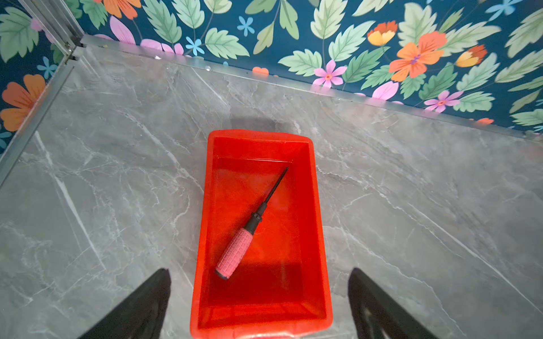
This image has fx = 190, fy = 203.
**How far left/right, up/down and in/out from the fingertips is the bin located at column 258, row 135? A rough figure will do.**
1 cm to the left, 1 cm up and 17 cm forward from the fingertips.

**Gripper pointing at the screwdriver with under 4 cm of offset from its axis? Return a boolean.**
False

**Is the gripper going to be short of the screwdriver even after moving 5.4 cm in the direction it points? Return a boolean.**
True

